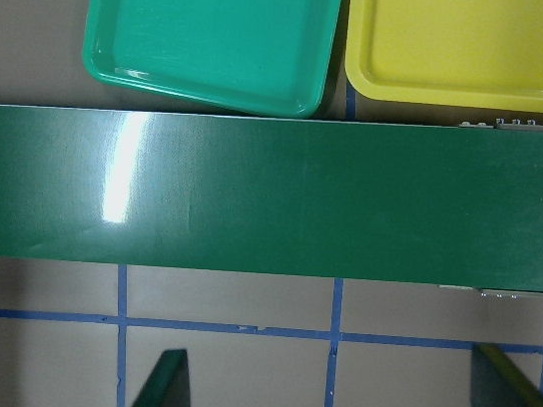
How far back from the lens is the point at column 78, row 302 in centimetres? Digits only. -> 55.3
depth of the point at column 262, row 89
Give it in centimetres. Digits only. -> 49.3
The point at column 107, row 32 and the point at column 346, row 171: which one is nearer to the camera? -> point at column 346, row 171
The point at column 526, row 291 is how far from the camera in centimetres? Digits only. -> 43.0
Estimate the camera's range to the point at column 447, row 254. Give it in centimetres. Digits only. -> 43.1
depth of the point at column 181, row 94
Give it in centimetres. Digits only. -> 47.9
distance from the point at column 262, row 89 to the point at column 78, row 302 in centimetres? Digits only. -> 32.5
What is the Euclidean distance between the point at column 181, row 94 and the point at column 107, row 32 in centimetres? Digits only. -> 10.8
